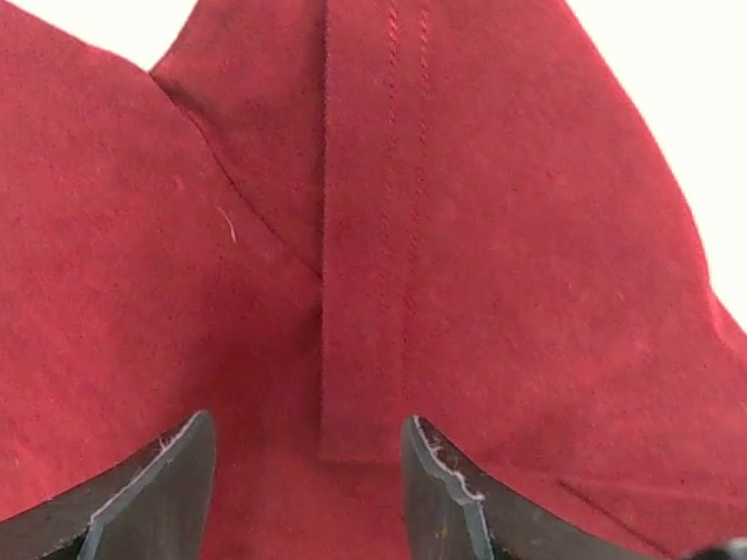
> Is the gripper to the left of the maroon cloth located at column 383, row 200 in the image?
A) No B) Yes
B
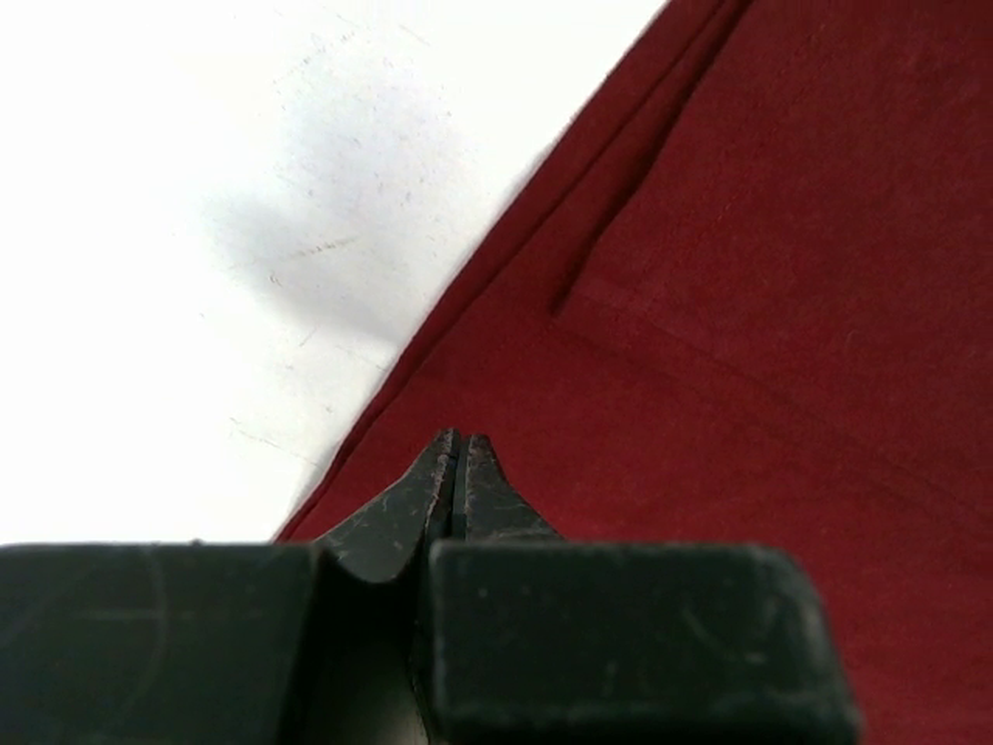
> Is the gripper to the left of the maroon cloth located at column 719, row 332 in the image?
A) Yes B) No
A
